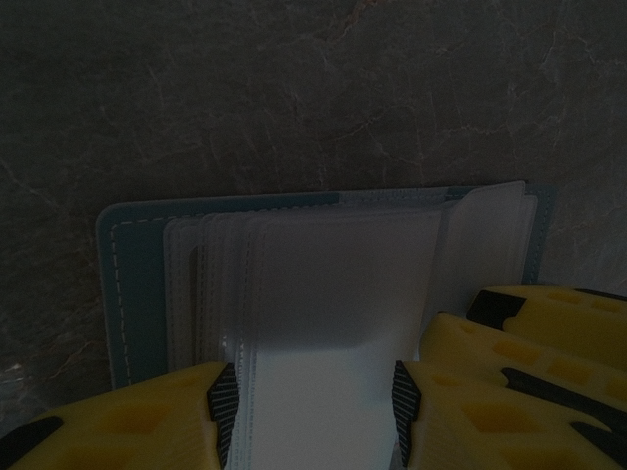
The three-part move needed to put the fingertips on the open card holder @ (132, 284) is 4.1 cm to the left, 2.5 cm up and 0.3 cm forward.
